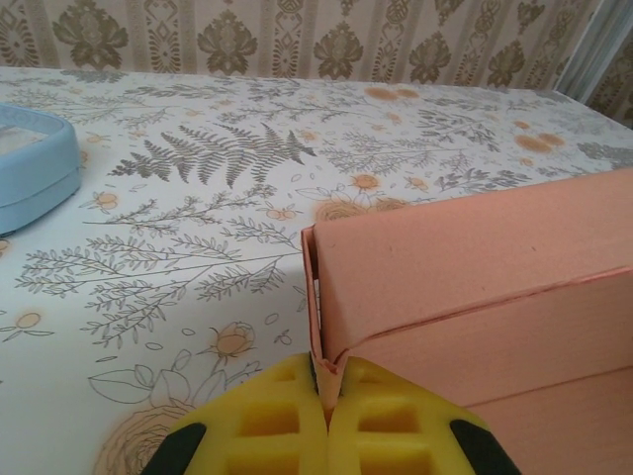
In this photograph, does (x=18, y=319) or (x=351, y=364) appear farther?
(x=18, y=319)

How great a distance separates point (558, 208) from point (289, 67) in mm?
462

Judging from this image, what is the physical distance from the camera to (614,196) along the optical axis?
0.302 ft

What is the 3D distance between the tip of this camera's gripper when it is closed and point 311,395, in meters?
0.023

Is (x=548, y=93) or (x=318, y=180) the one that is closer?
(x=318, y=180)

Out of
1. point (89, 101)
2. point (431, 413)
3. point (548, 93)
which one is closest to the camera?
point (431, 413)

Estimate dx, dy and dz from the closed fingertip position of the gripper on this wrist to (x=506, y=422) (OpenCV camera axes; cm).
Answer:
(6.7, 3.4, 4.7)

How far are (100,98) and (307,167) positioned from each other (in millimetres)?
205

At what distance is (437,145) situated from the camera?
0.378 m

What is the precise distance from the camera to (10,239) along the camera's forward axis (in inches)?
8.04

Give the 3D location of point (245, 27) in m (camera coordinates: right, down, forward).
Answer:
(-0.086, -0.245, 0.444)

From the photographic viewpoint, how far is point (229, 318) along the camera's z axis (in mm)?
189

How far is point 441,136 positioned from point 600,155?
19.3cm

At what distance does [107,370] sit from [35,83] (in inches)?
12.68

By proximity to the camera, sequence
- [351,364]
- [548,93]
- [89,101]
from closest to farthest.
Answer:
[351,364] < [89,101] < [548,93]

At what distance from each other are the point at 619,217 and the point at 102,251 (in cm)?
22.3

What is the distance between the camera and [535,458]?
0.138m

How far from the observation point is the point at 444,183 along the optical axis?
1.063 ft

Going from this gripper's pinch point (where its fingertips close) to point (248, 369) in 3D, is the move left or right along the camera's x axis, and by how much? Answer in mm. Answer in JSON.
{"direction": "left", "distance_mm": 33}

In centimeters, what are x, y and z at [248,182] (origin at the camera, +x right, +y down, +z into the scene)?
(-5.2, -4.0, 28.1)

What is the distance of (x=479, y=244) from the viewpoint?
8.3 cm

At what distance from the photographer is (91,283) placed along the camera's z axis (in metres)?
0.191

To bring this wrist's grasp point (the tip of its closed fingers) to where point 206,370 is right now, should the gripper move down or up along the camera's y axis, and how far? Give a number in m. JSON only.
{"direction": "down", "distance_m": 0.023}

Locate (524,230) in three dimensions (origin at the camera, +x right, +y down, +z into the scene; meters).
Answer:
(0.046, -0.002, 0.086)

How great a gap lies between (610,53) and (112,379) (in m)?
0.769

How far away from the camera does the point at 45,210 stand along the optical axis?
21.3cm

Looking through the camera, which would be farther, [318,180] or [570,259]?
[318,180]
